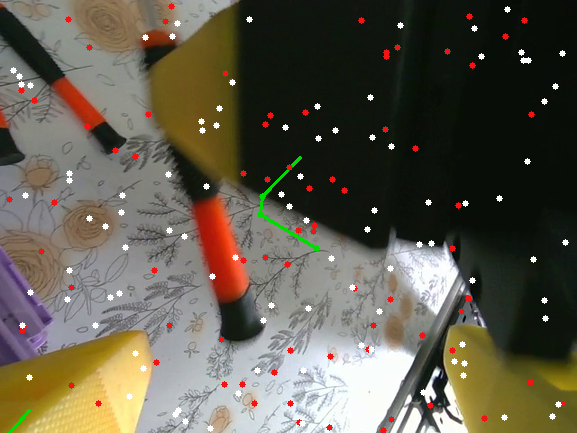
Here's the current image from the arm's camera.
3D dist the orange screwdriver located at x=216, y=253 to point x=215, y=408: 0.194 metres.
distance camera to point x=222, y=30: 0.065 metres.
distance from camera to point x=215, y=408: 0.247 metres.
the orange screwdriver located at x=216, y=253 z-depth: 0.102 metres.
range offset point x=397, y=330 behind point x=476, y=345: 0.331 metres.
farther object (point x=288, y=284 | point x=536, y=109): Point x=288, y=284.
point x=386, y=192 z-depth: 0.066 metres.
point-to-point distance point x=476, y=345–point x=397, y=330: 0.357 metres.
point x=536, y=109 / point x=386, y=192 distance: 0.026 metres.
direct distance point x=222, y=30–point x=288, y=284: 0.263 metres.
